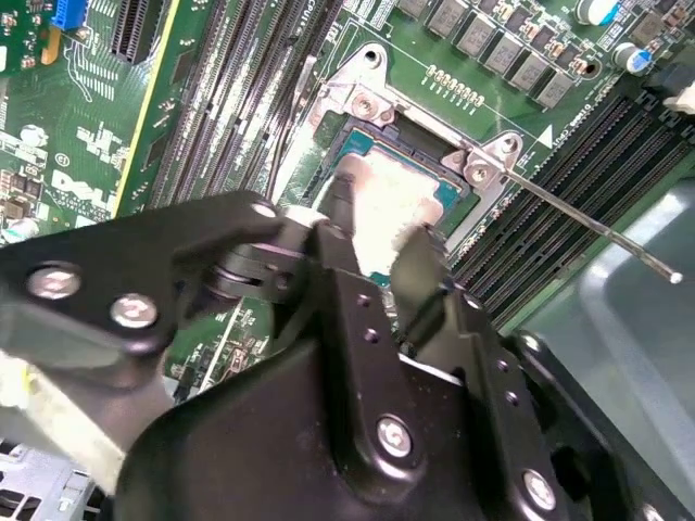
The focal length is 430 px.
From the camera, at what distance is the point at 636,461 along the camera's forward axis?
8.7 centimetres

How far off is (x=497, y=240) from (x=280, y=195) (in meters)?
0.086

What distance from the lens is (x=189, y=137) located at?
0.491 ft

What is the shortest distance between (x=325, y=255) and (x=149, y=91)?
0.065m

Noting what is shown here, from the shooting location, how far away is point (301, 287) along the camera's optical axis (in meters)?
0.109

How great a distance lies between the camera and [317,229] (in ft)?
0.361

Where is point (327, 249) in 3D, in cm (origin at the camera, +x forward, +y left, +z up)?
(10.3, 0.4, 0.2)

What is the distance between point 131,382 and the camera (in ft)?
0.208

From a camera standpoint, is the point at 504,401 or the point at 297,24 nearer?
the point at 504,401

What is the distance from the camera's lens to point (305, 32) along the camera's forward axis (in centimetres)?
13.1

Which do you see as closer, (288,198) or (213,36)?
(213,36)

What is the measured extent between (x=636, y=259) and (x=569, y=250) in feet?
0.080

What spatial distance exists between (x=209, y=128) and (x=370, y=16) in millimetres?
64

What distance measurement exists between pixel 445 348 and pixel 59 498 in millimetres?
231

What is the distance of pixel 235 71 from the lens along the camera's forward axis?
137 millimetres

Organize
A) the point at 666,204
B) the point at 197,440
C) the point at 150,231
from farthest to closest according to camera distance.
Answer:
1. the point at 666,204
2. the point at 150,231
3. the point at 197,440

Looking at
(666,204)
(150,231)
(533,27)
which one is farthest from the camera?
(666,204)

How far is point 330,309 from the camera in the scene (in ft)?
0.272

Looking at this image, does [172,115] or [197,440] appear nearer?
[197,440]

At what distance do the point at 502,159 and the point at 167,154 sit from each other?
0.388 ft

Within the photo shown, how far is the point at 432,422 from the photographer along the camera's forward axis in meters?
0.077

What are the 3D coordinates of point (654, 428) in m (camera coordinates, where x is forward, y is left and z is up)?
(0.131, -0.095, -0.052)

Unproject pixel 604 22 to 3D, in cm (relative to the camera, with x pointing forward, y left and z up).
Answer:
(12.0, -7.3, 6.7)
